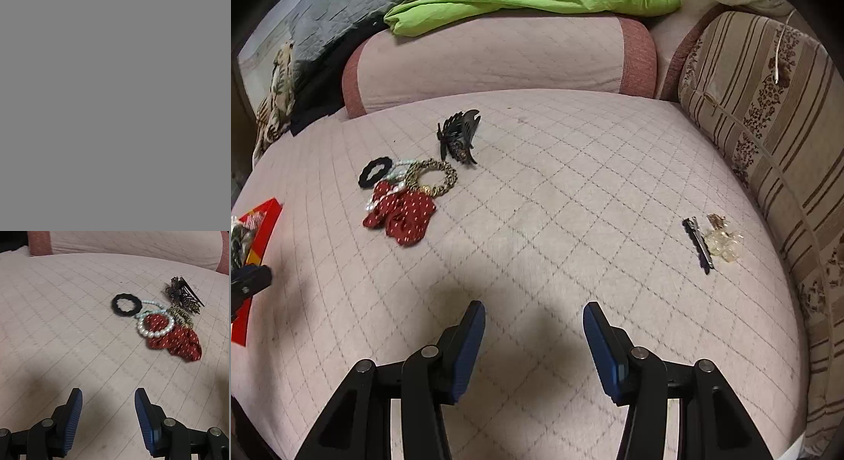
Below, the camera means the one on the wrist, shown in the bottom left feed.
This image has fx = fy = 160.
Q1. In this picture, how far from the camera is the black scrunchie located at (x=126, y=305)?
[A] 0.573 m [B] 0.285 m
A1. B

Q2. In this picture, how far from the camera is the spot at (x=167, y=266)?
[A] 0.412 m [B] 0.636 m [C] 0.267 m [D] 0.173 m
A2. A

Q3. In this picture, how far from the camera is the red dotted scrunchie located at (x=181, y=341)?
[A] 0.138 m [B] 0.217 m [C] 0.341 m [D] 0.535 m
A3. B

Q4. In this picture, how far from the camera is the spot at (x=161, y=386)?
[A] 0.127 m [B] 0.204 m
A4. B

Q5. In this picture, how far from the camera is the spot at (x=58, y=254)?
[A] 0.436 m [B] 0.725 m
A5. A

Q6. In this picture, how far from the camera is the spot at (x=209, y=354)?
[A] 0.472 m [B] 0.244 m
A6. B

